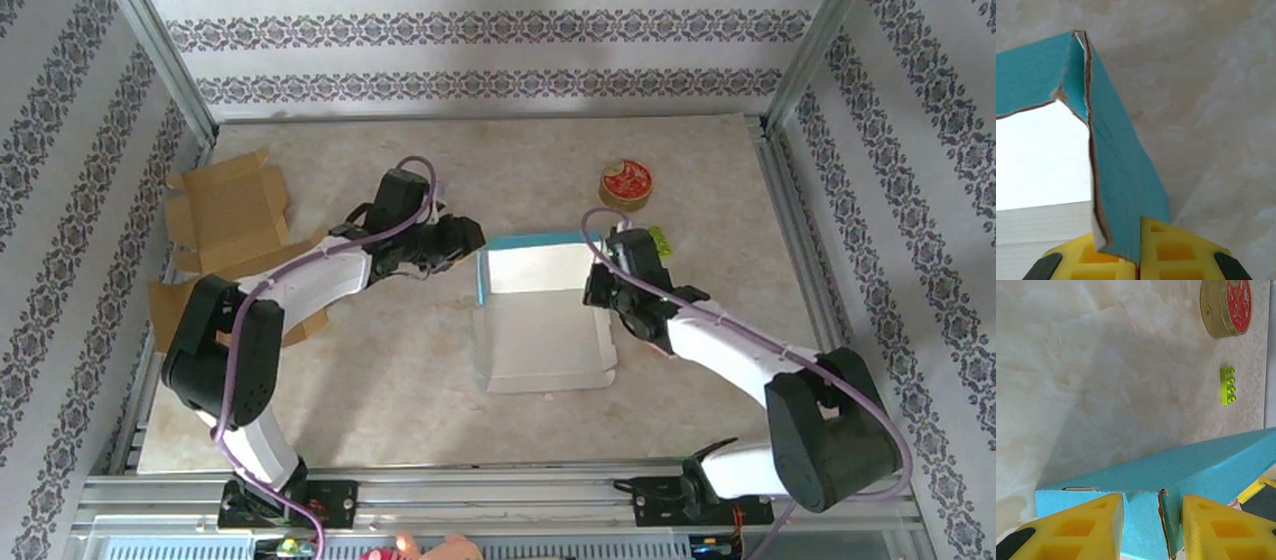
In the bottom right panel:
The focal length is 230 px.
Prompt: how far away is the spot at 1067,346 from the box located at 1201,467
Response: My estimate is 14.3 centimetres.

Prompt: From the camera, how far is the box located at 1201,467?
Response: Roughly 11.4 centimetres from the viewpoint.

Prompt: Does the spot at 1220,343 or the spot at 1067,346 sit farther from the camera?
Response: The spot at 1220,343 is the farther one.

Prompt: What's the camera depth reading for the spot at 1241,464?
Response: That's 13.4 centimetres.

